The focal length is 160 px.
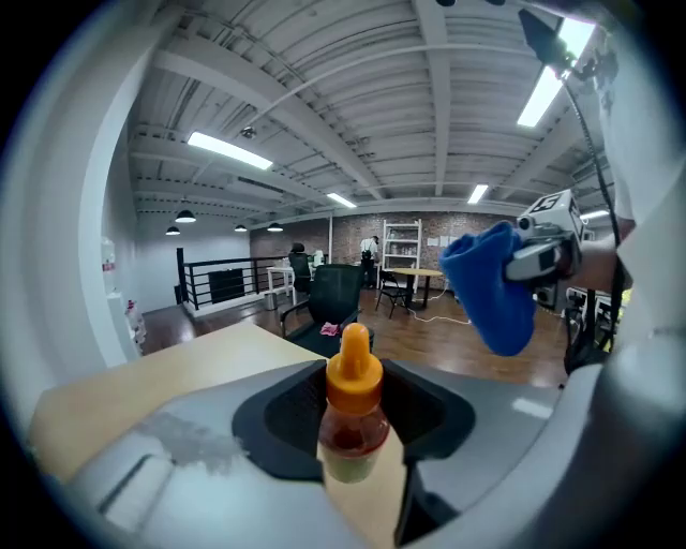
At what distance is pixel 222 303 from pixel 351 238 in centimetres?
403.0

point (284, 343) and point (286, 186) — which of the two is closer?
point (284, 343)

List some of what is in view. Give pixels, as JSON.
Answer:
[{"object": "cloth", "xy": [489, 284]}, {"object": "small bottle", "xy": [352, 413]}]

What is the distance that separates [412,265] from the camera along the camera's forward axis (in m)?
4.358

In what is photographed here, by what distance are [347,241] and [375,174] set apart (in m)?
2.355

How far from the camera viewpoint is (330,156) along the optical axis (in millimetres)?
2192

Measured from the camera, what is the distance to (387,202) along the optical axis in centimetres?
430.7

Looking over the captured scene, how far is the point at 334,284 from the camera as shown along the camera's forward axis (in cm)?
140.1

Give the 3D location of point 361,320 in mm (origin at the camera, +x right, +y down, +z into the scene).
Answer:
(262, 703, 2551)

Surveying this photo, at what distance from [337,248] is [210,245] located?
177.89 inches

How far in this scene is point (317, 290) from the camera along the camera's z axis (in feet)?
4.778

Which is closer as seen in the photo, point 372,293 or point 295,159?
point 295,159

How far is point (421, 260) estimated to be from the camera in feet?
14.235

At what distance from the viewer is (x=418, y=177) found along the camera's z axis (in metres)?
3.280

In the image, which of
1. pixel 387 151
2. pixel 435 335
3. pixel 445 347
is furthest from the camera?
pixel 387 151

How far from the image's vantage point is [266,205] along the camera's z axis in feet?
15.774

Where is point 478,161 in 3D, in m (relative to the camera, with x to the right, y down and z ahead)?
(2.515, -2.185, 2.143)

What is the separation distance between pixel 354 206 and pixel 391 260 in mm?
1872
